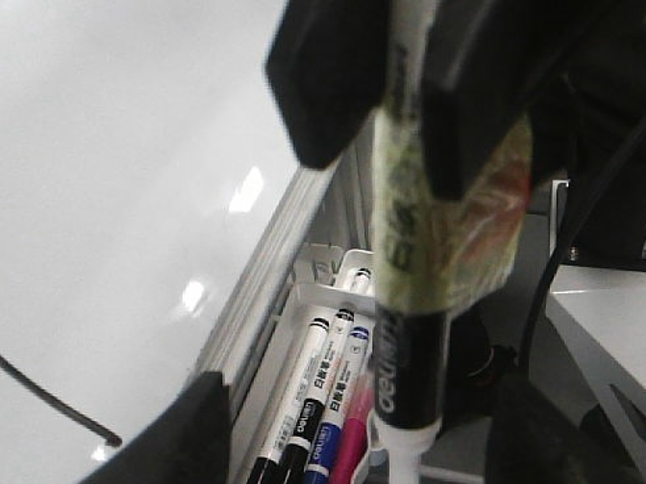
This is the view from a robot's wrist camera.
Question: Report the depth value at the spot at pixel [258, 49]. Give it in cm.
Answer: Depth: 37.2 centimetres.

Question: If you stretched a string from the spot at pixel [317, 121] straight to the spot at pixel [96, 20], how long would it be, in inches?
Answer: I'd say 10.3 inches.

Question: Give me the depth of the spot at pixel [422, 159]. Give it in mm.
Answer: Somewhere near 96 millimetres.

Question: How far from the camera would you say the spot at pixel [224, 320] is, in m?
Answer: Around 0.289 metres.

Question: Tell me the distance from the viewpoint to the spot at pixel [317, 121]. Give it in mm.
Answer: I'd say 92 millimetres.

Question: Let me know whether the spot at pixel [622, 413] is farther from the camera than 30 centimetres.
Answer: yes

